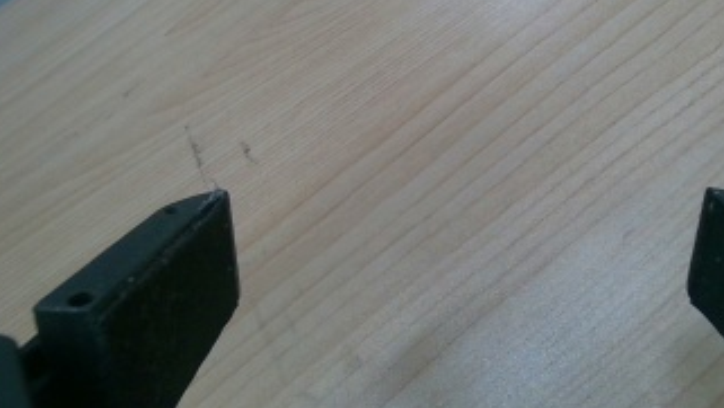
Depth estimate for point [55, 246], please. Round it.
Around 23cm

In terms of depth, which comes first from the camera: point [362, 190] or point [134, 391]?
Point [134, 391]

What distance separates point [134, 391] from point [350, 30]? Round it.
Around 18cm

